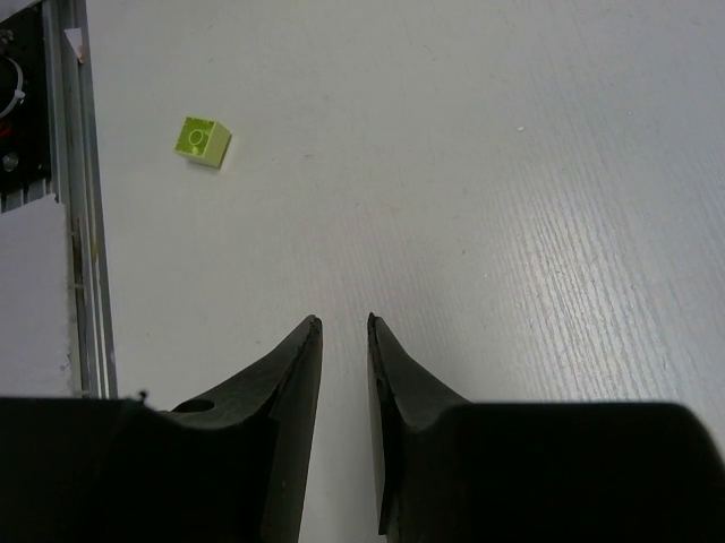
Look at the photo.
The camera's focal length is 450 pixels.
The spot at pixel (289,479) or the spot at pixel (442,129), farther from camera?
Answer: spot at pixel (442,129)
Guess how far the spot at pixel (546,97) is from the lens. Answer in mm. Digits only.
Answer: 288
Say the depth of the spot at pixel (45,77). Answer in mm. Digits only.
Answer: 447
